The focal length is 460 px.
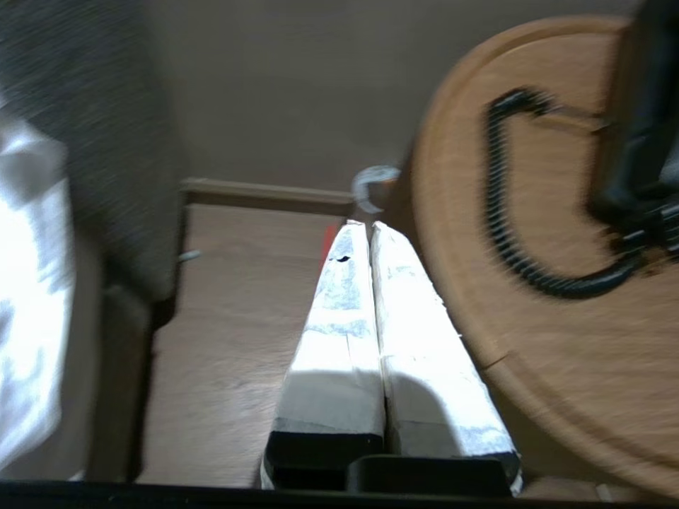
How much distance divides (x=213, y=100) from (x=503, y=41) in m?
0.441

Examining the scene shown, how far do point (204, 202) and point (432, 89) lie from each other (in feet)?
1.818

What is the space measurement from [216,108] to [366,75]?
0.238 meters

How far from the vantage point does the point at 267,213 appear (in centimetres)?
101.6

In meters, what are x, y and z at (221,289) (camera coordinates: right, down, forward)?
(-0.241, 0.072, 0.924)

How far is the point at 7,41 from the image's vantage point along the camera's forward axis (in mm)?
267

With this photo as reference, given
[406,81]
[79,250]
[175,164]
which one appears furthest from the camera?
[175,164]

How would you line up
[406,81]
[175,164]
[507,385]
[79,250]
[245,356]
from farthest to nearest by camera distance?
[245,356] → [175,164] → [406,81] → [79,250] → [507,385]

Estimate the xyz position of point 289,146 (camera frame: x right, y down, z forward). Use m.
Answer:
(-0.087, -0.188, 0.800)

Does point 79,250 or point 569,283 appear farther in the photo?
point 79,250

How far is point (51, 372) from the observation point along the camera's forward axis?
317 mm

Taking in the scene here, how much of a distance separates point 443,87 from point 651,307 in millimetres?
226

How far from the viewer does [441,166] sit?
34.5 centimetres

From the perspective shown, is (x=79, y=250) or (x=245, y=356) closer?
(x=79, y=250)

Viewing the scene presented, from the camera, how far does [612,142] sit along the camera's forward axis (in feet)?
1.122

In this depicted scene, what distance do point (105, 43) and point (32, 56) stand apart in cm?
14.2

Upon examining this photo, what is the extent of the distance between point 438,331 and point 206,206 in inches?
38.41

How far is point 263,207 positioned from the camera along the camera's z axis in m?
0.998

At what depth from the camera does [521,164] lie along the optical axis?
36.2 cm

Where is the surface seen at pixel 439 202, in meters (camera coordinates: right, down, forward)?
(0.072, -0.037, 0.332)

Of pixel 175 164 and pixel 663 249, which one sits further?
pixel 175 164

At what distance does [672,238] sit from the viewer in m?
0.309

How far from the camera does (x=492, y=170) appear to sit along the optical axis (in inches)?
13.66
